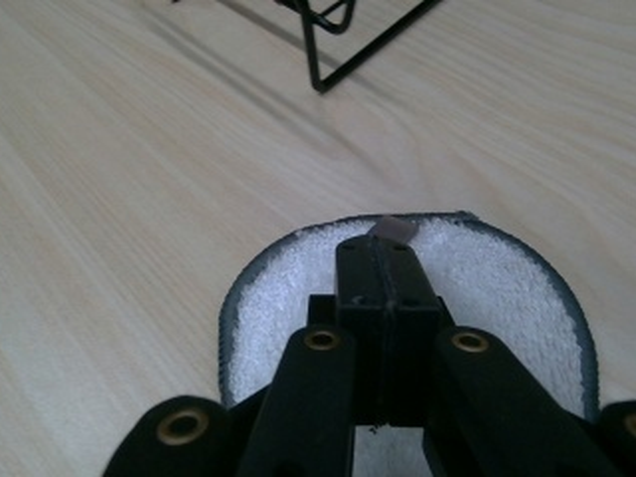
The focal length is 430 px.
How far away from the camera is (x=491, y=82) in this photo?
0.169 meters

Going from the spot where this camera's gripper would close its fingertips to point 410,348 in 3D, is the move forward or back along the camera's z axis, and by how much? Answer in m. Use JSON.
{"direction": "back", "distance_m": 0.038}

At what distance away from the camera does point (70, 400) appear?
5.03 inches

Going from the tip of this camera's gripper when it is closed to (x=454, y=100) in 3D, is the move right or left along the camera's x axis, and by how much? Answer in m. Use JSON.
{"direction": "right", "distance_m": 0.042}

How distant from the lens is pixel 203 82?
0.187 meters

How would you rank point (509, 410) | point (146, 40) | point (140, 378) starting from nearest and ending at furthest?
point (509, 410)
point (140, 378)
point (146, 40)

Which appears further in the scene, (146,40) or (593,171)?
(146,40)

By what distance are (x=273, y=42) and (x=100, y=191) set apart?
9.9 centimetres

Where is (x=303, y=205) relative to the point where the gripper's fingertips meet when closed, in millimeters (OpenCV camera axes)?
(-16, -18, 39)

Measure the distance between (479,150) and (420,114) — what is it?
0.089 feet

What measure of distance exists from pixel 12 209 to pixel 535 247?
0.614 ft

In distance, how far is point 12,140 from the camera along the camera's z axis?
0.183 meters

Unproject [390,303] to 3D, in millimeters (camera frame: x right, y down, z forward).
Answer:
(13, 11, 76)

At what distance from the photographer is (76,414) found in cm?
12.6

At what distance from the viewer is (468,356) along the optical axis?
2.57 inches

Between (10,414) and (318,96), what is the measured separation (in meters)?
0.150

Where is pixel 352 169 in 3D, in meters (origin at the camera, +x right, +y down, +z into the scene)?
(0.013, -0.025, 0.157)

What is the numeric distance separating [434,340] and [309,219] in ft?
0.268

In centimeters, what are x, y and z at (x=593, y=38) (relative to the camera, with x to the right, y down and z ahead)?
(11.4, -8.3, 17.5)

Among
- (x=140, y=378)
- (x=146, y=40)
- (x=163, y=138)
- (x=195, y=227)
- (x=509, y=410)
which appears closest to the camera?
(x=509, y=410)

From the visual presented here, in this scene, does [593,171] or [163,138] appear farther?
[163,138]

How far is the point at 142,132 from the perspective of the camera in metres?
0.177

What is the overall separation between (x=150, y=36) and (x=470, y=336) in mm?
206

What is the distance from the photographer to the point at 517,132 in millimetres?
157

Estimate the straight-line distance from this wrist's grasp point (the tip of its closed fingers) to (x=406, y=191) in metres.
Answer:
0.048

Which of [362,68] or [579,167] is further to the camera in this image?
[362,68]

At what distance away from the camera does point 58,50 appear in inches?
8.25
